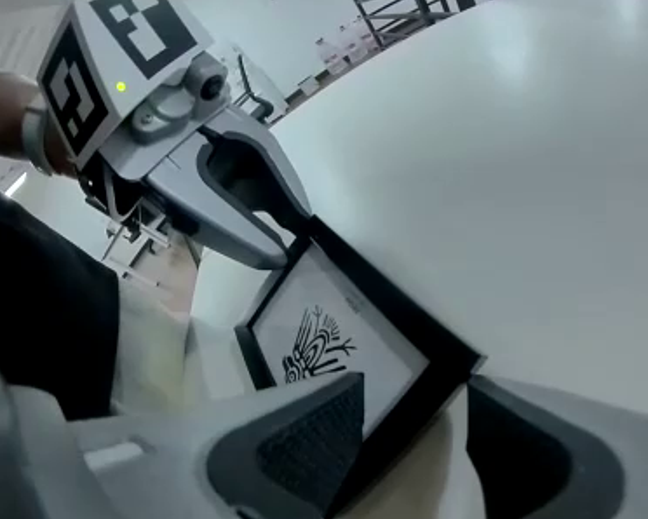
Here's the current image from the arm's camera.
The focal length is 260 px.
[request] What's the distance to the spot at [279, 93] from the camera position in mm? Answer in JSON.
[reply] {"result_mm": 3496}
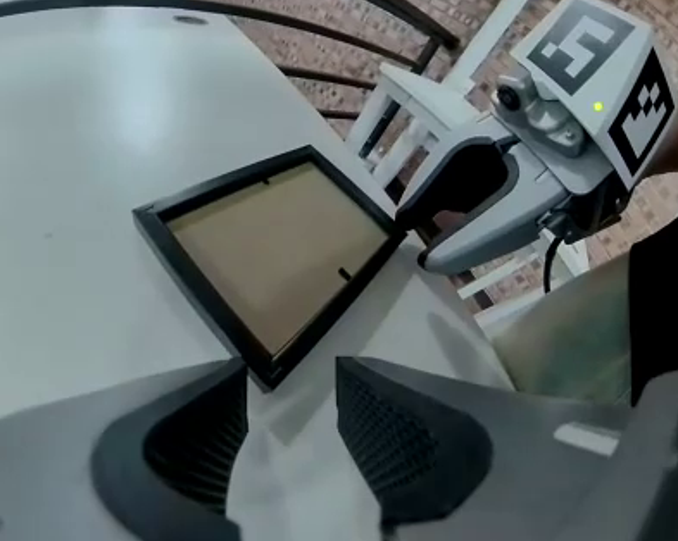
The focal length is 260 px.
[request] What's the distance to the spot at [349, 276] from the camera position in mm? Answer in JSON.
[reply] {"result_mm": 164}
